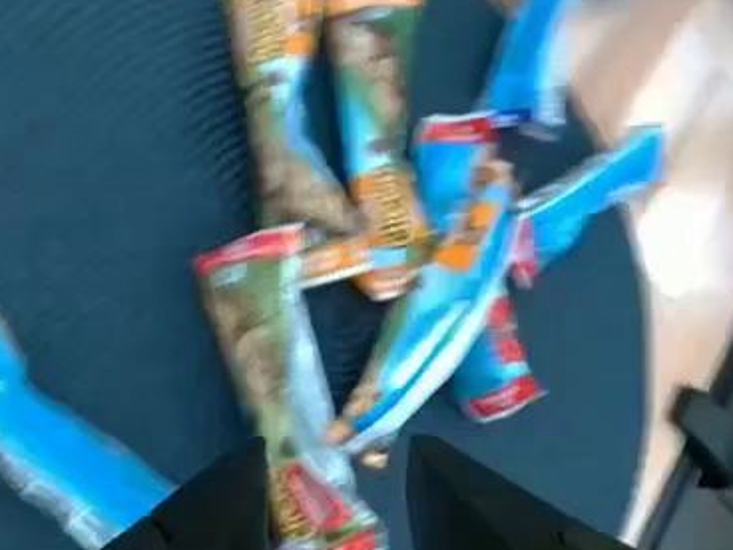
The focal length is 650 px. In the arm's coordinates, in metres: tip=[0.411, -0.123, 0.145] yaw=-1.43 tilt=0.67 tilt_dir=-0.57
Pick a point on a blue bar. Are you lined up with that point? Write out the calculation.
Blue bar: pixel (10, 421)
Going straight down, the gripper lands at: (140, 458)
Offset right in the image ≈ -0.044 m
Offset up in the image ≈ 0.011 m
Image right, in the arm's axes = (cos(yaw), sin(yaw)) = (cos(-1.43), sin(-1.43)) = (0.140, -0.990)
Image up, in the arm's axes = (-sin(yaw), cos(yaw)) = (0.990, 0.140)
Move = offset right × image right + offset up × image up = -0.044 × (0.140, -0.990) + 0.011 × (0.990, 0.140) = (0.005, 0.045) m
Target = tip + move = (0.411, -0.123) + (0.005, 0.045) = (0.416, -0.078) m
Length of the move = √(0.005² + 0.045²) = 0.045 m
Lined up (within 0.02 m)? 0.045 ≥ 0.02, so no
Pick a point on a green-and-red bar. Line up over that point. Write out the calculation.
Green-and-red bar: pixel (283, 379)
Going straight down, the gripper lands at: (140, 458)
Offset right in the image ≈ 0.049 m
Offset up in the image ≈ 0.028 m
Image right, in the arm's axes = (cos(yaw), sin(yaw)) = (cos(-1.43), sin(-1.43)) = (0.140, -0.990)
Image up, in the arm's axes = (-sin(yaw), cos(yaw)) = (0.990, 0.140)
Move = offset right × image right + offset up × image up = 0.049 × (0.140, -0.990) + 0.028 × (0.990, 0.140) = (0.035, -0.045) m
Target = tip + move = (0.411, -0.123) + (0.035, -0.045) = (0.446, -0.168) m
Length of the move = √(0.035² + (-0.045)²) = 0.057 m
Lined up before moving (within 0.02 m)? 0.057 ≥ 0.02, so no
